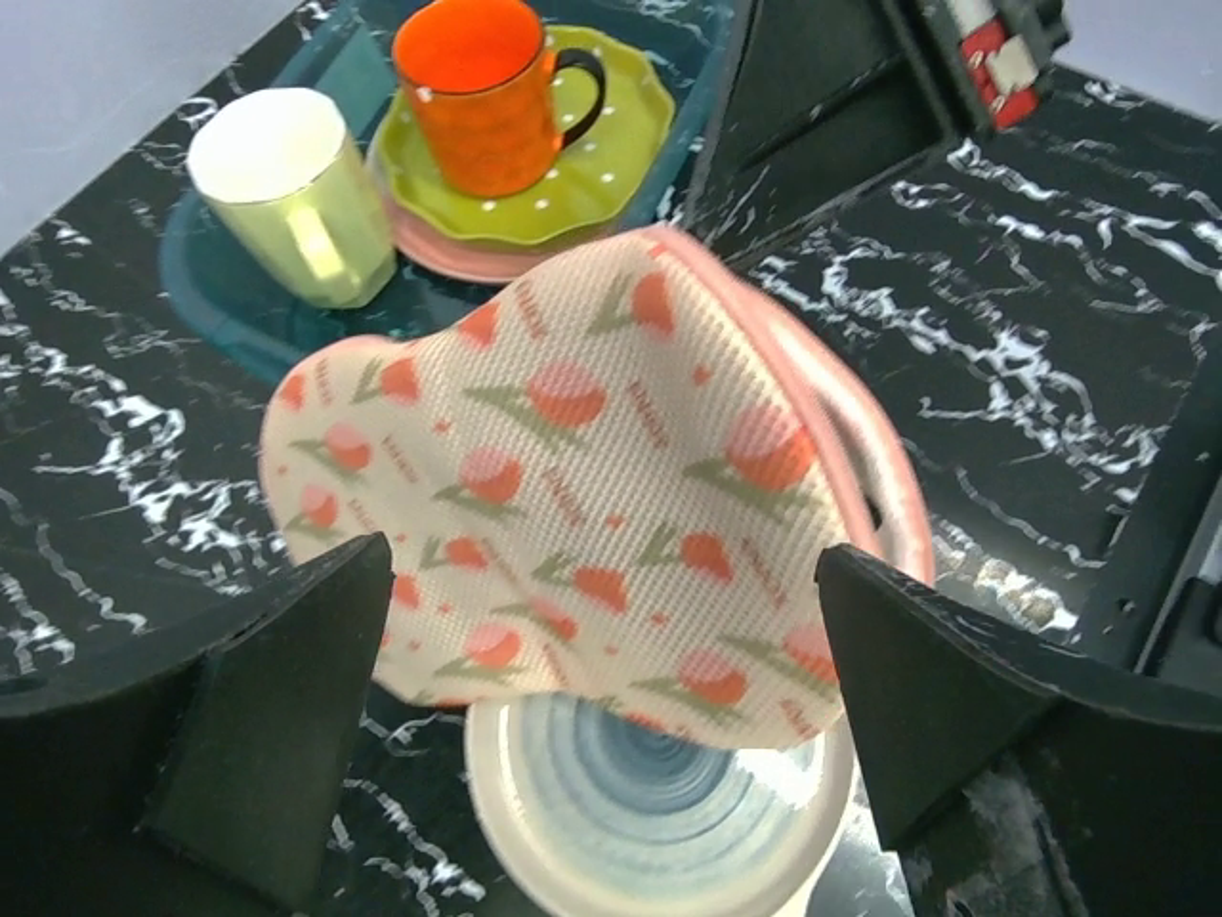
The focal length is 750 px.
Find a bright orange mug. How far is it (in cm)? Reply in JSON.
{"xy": [478, 96], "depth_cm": 40.5}
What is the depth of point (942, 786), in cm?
8.9
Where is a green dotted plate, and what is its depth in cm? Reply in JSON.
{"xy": [621, 161], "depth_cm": 49.0}
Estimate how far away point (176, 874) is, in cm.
7.9
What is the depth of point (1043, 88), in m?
0.150
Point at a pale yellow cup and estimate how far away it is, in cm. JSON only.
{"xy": [287, 191], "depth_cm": 37.4}
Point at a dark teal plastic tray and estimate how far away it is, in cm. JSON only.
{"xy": [209, 287], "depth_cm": 40.7}
